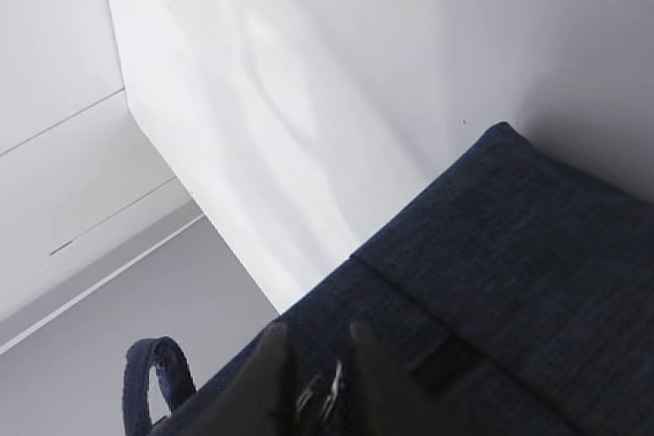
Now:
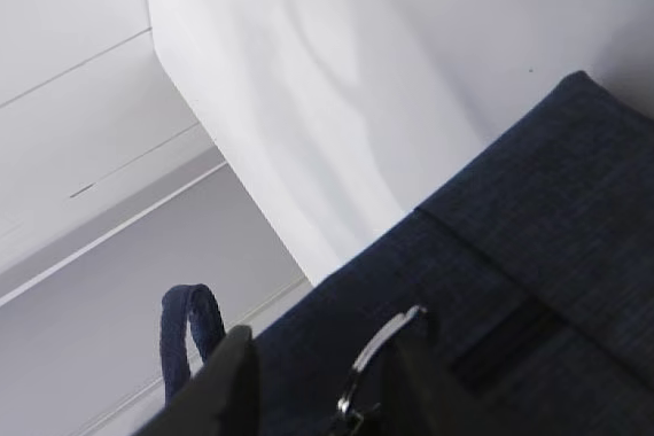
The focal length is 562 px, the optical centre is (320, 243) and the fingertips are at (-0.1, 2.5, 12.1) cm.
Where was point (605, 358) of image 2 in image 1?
[519, 388]
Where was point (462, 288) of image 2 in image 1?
[391, 328]
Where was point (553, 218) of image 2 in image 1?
[473, 259]
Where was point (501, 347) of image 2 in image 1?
[426, 382]
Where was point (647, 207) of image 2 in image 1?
[559, 245]
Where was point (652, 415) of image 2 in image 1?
out of view
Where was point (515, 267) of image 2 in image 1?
[438, 307]
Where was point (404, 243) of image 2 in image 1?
[339, 289]
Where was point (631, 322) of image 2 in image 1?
[542, 354]
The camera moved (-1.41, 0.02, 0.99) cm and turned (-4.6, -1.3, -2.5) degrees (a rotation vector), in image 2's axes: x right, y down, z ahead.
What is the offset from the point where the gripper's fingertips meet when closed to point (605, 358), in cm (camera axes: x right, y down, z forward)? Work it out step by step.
Same point in image 1: (519, 388)
Lens distortion: small
Corrected for the turn = (519, 388) rotated by (4.6, 1.3, 2.5) degrees = (524, 350)
Disparity in x = 524 - 605 = -81 px
Pixels from centre = 524 - 320 = 204 px
Depth = (focal length * move right - pixels from centre * move ahead) / disparity = (562 * (-1.41) - 204 * 0.99) / (-81) = (-792.42 - 201.96) / (-81) = -994.38 / (-81) = 12.3 cm
Right of the camera = (x - centre x) * depth / focal length = (605 - 320) * 12.3 / 562 = 6.2 cm
Down from the camera = (y - centre y) * depth / focal length = (358 - 243) * 12.3 / 562 = 2.5 cm
From the fingertips = (right, down, depth) - fingertips = (6.2, 2.5, 12.3) - (-0.1, 2.5, 12.1) = (6.3, 0.0, 0.2) cm
Is that point where the fingertips would close? no
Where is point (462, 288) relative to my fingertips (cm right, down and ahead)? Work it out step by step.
Same point in image 1: (391, 328)
Lens distortion: small
Corrected for the turn = (391, 328) rotated by (4.6, 1.3, 2.5) degrees = (401, 286)
Disparity in x = 401 - 462 = -61 px
Pixels from centre = 401 - 320 = 81 px
Depth = (focal length * move right - pixels from centre * move ahead) / disparity = (562 * (-1.41) - 81 * 0.99) / (-61) = (-792.42 - 80.19) / (-61) = -872.61 / (-61) = 14.3 cm
Right of the camera = (x - centre x) * depth / focal length = (462 - 320) * 14.3 / 562 = 3.6 cm
Down from the camera = (y - centre y) * depth / focal length = (288 - 243) * 14.3 / 562 = 1.1 cm
From the fingertips = (right, down, depth) - fingertips = (3.6, 1.1, 14.3) - (-0.1, 2.5, 12.1) = (3.7, -1.4, 2.2) cm
Is that point where the fingertips would close? no
